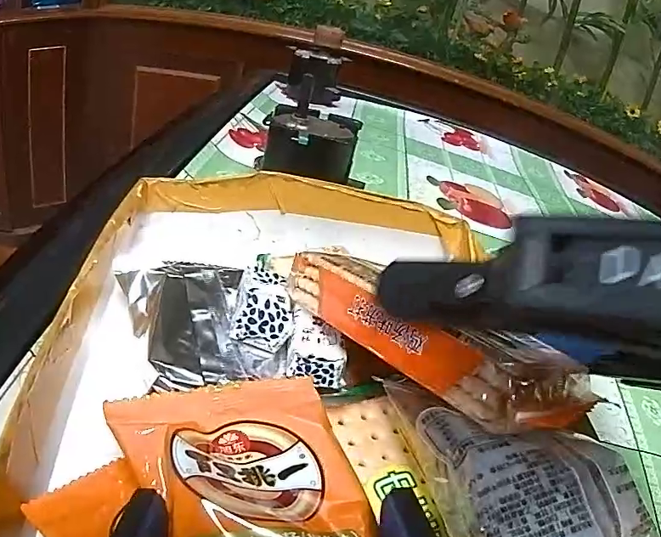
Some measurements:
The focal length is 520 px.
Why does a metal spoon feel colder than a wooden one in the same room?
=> Metal conducts heat away from your hand faster than wood does.
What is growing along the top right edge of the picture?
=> Green plants with some small flowers are along the top right.
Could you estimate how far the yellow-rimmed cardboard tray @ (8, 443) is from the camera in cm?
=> 11.6
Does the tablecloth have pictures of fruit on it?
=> Yes, it has red fruit printed on it.
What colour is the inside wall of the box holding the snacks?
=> The inside of the box is white.
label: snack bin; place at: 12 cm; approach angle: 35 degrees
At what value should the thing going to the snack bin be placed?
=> 12 cm
